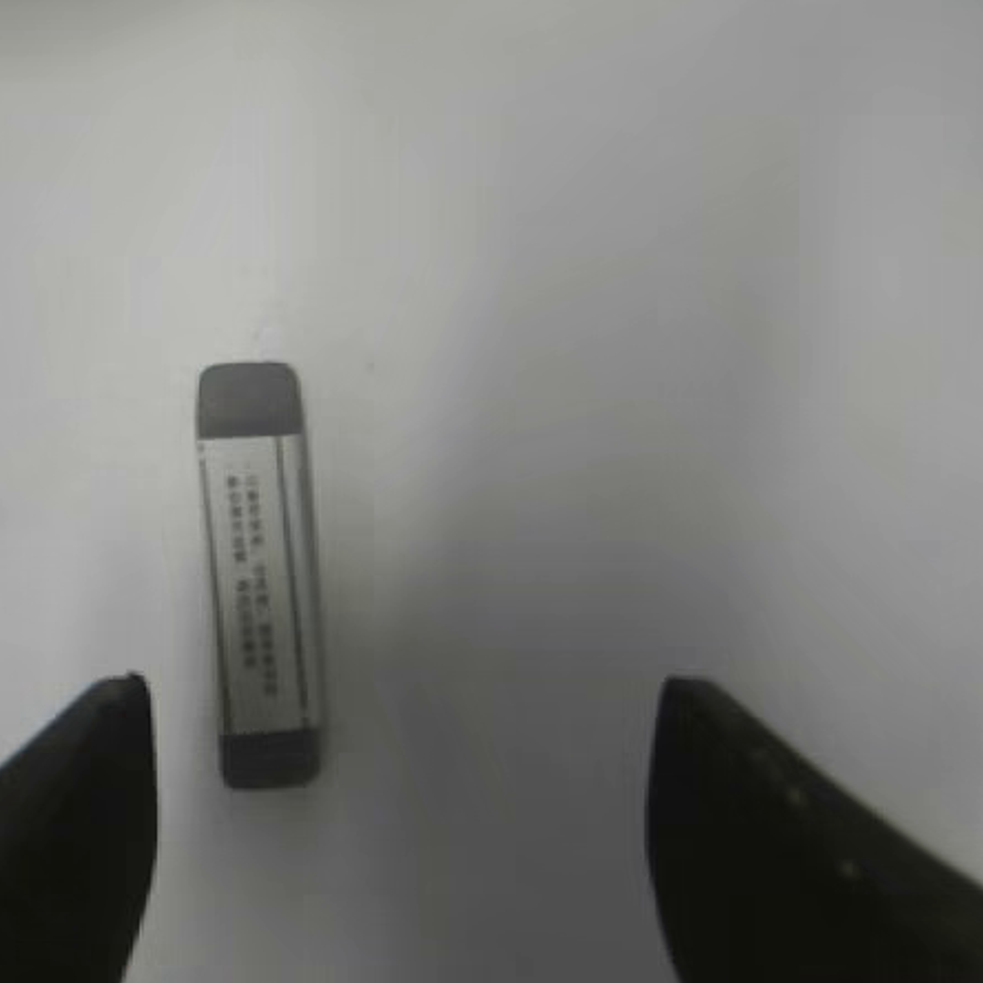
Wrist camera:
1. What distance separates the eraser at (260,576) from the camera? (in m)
0.166
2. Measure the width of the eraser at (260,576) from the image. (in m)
0.017
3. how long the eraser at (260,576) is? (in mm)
68
